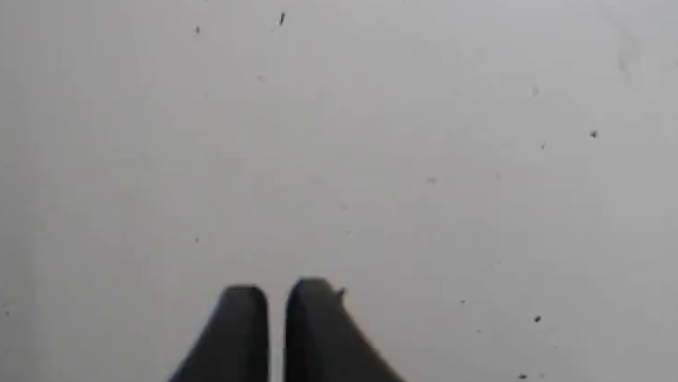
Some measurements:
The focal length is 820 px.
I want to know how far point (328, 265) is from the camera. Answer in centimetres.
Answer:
27.8 cm
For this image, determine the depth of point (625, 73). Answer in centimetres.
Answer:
28.4 cm
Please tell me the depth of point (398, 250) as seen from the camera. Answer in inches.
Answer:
11.0 in
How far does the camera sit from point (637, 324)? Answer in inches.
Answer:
11.2 in
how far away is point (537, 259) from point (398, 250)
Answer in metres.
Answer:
0.046 m
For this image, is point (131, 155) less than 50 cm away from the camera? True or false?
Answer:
True
